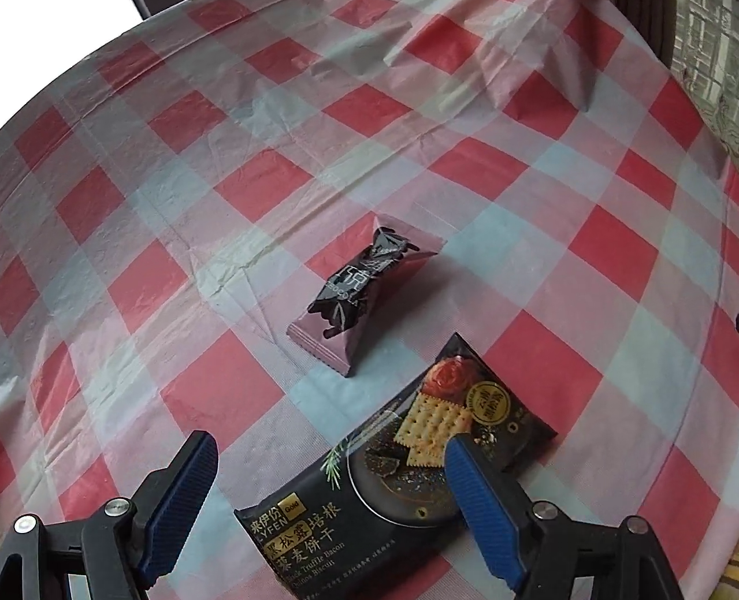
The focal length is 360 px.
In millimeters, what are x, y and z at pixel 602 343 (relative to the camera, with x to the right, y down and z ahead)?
(120, 18, 154)

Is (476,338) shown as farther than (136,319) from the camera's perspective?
No

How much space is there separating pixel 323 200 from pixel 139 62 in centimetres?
26.0

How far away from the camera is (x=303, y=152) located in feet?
0.83

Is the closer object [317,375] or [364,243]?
[317,375]

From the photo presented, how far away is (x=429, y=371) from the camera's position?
0.14m

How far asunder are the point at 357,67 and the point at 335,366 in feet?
0.92

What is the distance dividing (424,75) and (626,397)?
0.964 ft

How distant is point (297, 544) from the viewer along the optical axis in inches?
4.34

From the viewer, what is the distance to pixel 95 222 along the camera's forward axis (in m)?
0.22

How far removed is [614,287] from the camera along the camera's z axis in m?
0.17

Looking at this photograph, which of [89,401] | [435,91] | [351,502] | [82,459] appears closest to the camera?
[351,502]

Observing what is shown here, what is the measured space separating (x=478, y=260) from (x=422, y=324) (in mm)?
51

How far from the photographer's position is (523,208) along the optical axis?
0.679ft

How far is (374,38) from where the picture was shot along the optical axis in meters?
0.28

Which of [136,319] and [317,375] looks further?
[136,319]

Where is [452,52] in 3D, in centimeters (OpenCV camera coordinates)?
(8.3, -23.1, 26.7)

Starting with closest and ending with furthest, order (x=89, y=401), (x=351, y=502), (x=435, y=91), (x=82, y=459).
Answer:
1. (x=351, y=502)
2. (x=82, y=459)
3. (x=89, y=401)
4. (x=435, y=91)

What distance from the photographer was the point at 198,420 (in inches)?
6.26

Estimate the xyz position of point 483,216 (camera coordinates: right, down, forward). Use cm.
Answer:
(7.0, -5.2, 20.7)

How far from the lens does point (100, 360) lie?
0.19 meters

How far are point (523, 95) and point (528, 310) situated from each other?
21.2 centimetres

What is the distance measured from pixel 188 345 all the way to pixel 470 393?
0.15m
